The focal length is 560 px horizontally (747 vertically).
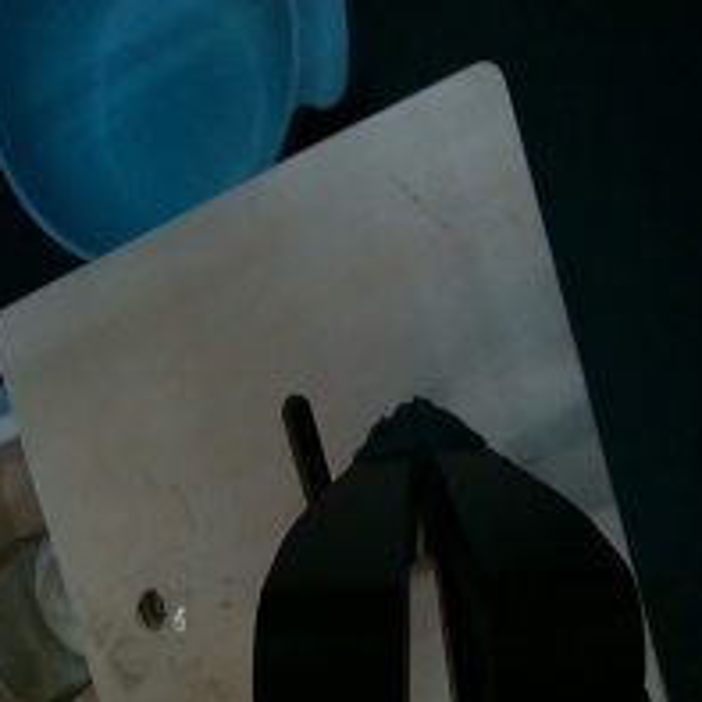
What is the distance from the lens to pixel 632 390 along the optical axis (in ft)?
0.97

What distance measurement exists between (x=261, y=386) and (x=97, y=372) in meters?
0.04

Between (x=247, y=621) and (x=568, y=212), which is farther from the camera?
(x=568, y=212)

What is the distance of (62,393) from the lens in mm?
147

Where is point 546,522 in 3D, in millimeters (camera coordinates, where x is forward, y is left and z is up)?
(84, -30, -20)

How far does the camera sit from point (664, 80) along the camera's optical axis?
0.945 feet

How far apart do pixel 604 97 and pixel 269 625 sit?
0.29 meters

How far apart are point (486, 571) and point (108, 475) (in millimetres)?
107

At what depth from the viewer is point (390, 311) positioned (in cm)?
14.0

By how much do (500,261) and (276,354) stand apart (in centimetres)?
5.9

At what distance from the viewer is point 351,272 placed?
0.14 m

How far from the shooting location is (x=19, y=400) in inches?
5.81

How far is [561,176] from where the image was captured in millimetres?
295

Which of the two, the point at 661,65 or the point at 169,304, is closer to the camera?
the point at 169,304

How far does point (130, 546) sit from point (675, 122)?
300 mm

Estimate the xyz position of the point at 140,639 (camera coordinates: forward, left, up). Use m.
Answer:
(0.146, 0.055, -0.056)

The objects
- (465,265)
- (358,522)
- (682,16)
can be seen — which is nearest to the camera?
(358,522)

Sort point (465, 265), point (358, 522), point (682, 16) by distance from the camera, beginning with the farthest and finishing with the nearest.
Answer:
point (682, 16) > point (465, 265) > point (358, 522)

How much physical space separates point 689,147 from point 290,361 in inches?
10.17

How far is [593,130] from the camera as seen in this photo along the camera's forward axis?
0.29m

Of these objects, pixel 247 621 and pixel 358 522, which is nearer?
pixel 358 522

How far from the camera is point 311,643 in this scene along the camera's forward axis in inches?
2.77

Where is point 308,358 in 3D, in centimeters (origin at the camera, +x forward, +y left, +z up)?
(14.2, 1.1, -0.1)
